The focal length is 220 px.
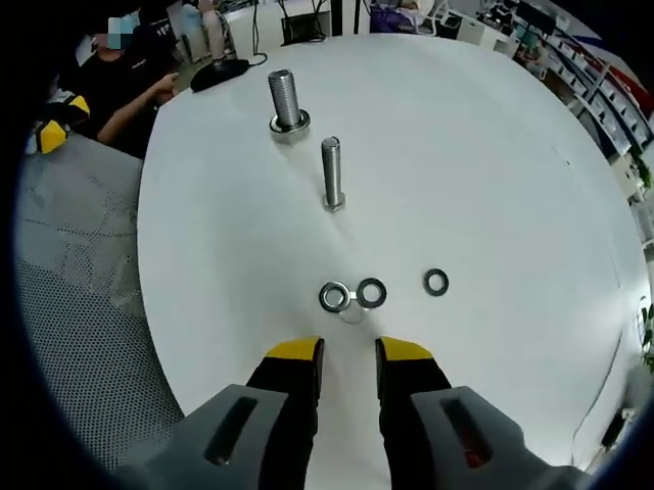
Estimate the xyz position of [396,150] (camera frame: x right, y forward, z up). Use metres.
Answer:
(0.053, 0.175, 0.085)

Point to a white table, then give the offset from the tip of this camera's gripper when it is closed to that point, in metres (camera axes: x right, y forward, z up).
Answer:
[491, 153], offset (0.157, 0.050, 0.156)

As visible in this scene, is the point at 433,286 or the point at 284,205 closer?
the point at 433,286

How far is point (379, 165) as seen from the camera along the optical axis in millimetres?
169

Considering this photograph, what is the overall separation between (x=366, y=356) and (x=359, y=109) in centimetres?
22.7

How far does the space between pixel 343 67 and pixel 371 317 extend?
0.324 metres

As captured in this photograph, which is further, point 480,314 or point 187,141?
point 187,141

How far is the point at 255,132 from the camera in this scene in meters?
0.190

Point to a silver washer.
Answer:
(333, 297)

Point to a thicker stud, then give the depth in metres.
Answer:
(285, 101), 0.138 metres

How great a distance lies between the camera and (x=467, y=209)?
15.4cm

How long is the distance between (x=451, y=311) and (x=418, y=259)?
4.4cm

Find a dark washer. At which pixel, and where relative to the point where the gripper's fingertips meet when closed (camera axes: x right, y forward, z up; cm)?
[371,293], offset (1.0, 0.8, 2.4)

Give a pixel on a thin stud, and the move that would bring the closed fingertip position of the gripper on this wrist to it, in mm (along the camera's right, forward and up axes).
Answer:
(331,174), offset (-15, -9, 96)

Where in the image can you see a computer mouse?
(217, 69)

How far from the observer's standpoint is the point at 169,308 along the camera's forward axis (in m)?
0.133

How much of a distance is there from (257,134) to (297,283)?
0.158 meters

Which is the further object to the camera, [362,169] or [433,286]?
[362,169]

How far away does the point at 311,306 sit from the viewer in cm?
13.4

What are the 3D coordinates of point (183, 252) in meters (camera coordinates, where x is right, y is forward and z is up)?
(-0.131, 0.149, -0.006)

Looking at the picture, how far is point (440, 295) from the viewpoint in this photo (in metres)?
0.132

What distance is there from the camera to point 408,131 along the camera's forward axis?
0.184 meters

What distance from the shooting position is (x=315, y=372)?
7.7 cm
